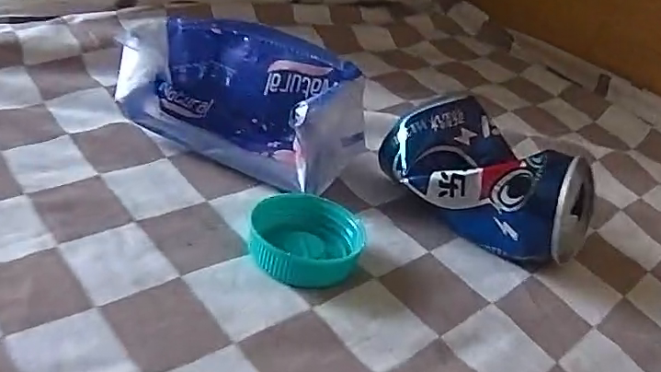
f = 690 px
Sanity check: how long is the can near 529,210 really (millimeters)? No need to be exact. 110 millimetres
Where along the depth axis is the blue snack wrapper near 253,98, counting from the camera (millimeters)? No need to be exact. 347 millimetres
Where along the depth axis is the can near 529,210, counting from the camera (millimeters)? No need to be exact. 302 millimetres
